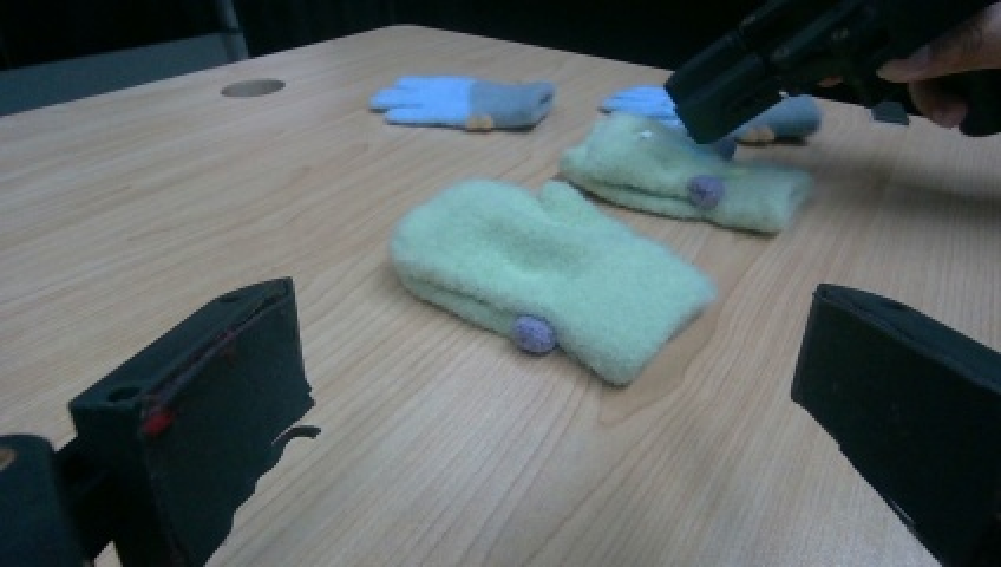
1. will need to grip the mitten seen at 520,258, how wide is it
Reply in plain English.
Measured across, the mitten seen at 520,258 comes to 4.2 in.
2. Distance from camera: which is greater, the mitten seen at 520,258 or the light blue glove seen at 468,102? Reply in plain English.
Checking the mitten seen at 520,258 against the light blue glove seen at 468,102, the farther from the camera turns out to be the light blue glove.
